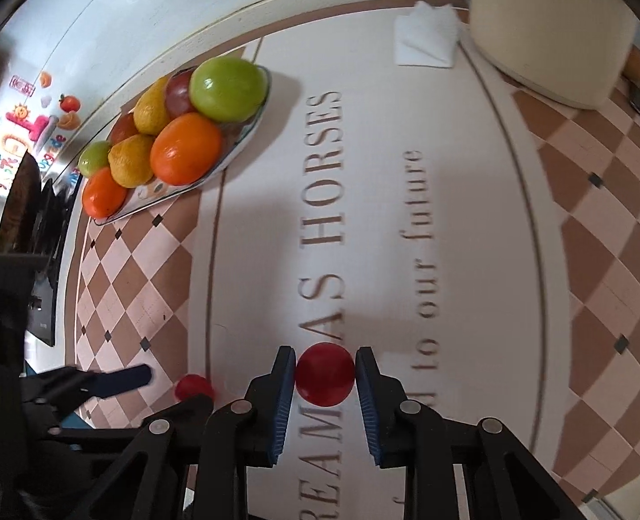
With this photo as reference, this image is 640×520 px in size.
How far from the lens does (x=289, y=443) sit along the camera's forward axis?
14.9cm

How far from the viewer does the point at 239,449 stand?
0.187 feet

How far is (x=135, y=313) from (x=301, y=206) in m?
0.193

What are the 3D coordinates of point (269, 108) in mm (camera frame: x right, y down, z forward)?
(-46, -141, 224)

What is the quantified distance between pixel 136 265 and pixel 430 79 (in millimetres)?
322

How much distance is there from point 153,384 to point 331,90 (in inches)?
11.92

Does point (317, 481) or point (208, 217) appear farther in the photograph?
point (208, 217)

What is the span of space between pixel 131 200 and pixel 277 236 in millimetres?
202

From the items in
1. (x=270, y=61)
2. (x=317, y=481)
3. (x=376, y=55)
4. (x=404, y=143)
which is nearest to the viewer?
(x=317, y=481)

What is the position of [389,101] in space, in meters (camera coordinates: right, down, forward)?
(0.054, -0.126, 0.186)

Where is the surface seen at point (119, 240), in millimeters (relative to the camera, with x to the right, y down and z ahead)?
(-234, -29, 260)

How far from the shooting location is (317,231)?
17.8cm

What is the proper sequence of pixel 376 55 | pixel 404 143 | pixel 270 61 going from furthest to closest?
1. pixel 270 61
2. pixel 376 55
3. pixel 404 143

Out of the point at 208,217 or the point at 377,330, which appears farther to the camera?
the point at 208,217

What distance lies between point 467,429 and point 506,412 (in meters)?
0.091

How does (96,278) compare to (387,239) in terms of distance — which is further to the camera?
(96,278)

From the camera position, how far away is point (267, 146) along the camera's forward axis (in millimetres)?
211

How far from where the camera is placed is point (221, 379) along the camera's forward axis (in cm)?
17.5

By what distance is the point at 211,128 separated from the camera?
182mm

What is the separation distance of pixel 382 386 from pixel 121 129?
35.3 cm

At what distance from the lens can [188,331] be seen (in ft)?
0.638

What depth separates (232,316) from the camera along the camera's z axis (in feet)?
0.602

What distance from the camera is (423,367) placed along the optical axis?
138 millimetres
